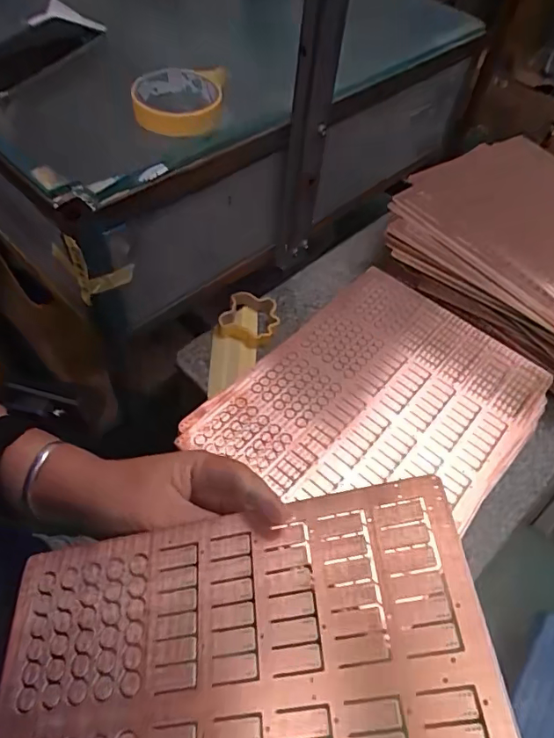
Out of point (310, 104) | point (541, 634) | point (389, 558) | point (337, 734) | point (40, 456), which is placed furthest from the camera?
point (541, 634)

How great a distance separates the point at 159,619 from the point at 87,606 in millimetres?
45

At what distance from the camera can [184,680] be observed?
0.238 m

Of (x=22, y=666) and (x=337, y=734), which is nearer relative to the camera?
(x=337, y=734)

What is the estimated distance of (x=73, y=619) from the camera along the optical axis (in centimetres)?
27.1

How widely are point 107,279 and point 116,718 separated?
1.136 feet

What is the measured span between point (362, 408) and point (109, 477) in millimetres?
271

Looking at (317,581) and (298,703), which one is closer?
(298,703)

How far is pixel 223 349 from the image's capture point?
65.0cm

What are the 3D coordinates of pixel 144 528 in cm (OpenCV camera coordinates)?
(-7.6, 9.1, 28.9)

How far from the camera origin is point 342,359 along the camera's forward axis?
0.537 metres

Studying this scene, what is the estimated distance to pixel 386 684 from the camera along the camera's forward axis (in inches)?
8.38

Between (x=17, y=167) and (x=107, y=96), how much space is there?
0.574 feet

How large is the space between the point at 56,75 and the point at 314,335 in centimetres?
38.0

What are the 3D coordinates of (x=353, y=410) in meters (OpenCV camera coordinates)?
(0.077, 0.042, 0.506)

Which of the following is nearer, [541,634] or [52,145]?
[52,145]

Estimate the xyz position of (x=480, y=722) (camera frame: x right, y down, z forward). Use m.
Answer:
(0.079, 0.138, 0.197)

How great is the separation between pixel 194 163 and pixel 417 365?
0.991 ft

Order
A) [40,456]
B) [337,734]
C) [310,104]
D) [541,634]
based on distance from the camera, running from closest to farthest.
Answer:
1. [337,734]
2. [40,456]
3. [310,104]
4. [541,634]

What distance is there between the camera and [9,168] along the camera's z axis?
0.443 metres

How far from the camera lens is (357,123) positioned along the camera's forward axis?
601 millimetres

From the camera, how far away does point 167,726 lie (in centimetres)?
22.9

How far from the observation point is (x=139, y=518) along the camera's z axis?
29.3cm
